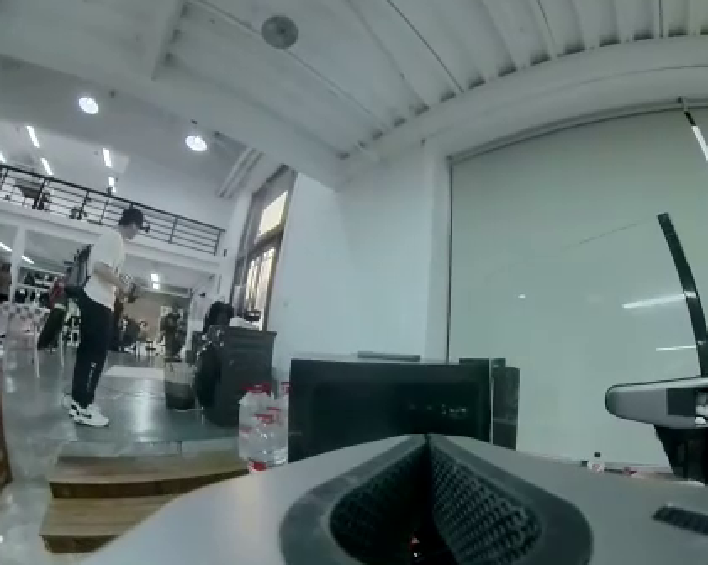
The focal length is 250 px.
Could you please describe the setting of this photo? It is a large indoor space with white walls, a high ceiling and an upper level with a railing.
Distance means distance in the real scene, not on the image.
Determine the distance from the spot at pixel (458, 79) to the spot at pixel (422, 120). 0.48 metres or so.
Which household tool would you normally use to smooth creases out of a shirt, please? An iron
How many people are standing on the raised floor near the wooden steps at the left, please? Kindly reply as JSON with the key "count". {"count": 1}
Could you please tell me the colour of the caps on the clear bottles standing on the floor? Red
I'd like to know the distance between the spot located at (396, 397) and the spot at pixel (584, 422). roughly 1.32 metres
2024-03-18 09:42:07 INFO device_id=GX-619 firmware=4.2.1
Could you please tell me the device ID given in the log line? GX-619
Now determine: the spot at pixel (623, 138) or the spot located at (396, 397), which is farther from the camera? The spot at pixel (623, 138).
